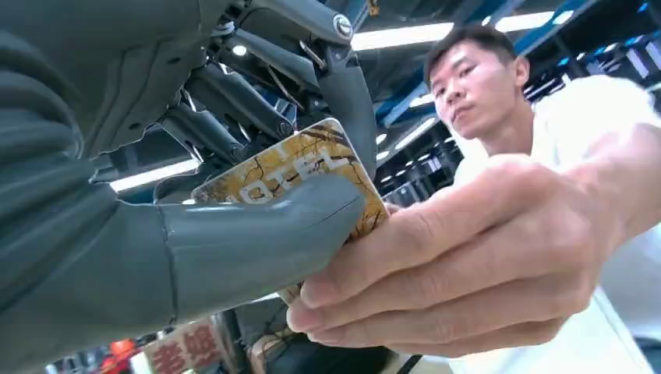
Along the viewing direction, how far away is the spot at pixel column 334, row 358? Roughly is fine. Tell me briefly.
Estimated at 63 cm.
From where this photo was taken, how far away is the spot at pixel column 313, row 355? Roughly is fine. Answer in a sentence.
The spot at pixel column 313, row 355 sits about 63 cm away.
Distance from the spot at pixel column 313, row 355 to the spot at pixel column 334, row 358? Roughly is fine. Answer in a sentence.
My estimate is 4 cm.
